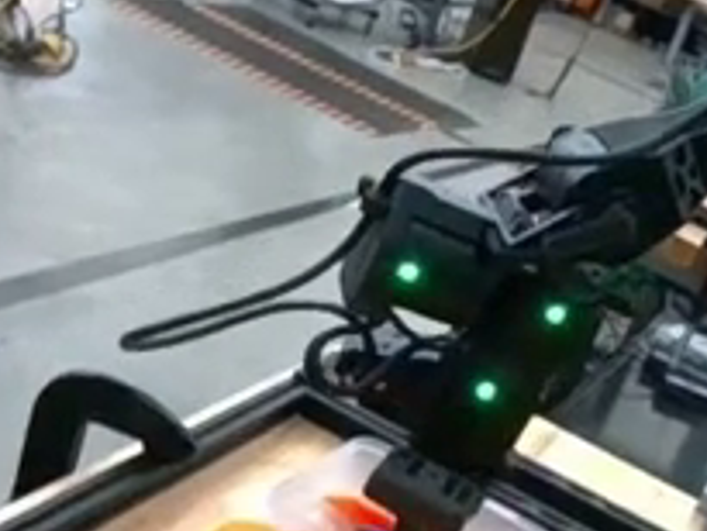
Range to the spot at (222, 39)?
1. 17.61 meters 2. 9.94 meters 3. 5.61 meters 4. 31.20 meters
3
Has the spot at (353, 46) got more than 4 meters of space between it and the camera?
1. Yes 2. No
1
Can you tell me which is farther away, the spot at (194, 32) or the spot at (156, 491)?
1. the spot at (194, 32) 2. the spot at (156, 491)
1
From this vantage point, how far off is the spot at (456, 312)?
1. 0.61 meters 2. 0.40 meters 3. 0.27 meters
1
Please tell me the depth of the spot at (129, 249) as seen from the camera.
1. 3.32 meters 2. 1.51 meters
1
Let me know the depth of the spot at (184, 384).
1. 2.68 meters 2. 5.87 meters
1
